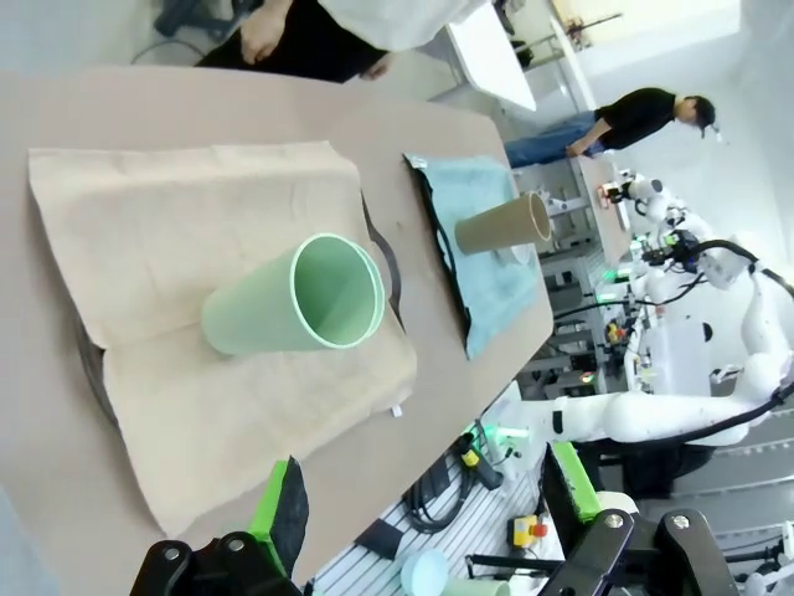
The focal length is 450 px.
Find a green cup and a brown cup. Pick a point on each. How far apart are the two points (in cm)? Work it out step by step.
Green cup: pixel (310, 298), depth: about 38.4 cm
Brown cup: pixel (516, 222), depth: about 72.7 cm
Offset across the image: about 30.5 cm
Depth offset = 72.7 - 38.4 = 34.3 cm
Straight-line distance = sqrt(offset across the image^2 + depth offset^2) = sqrt(30.5^2 + 34.3^2) = 45.9 cm
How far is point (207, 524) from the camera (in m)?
0.368
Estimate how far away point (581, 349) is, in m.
2.555
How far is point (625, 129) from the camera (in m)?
2.079
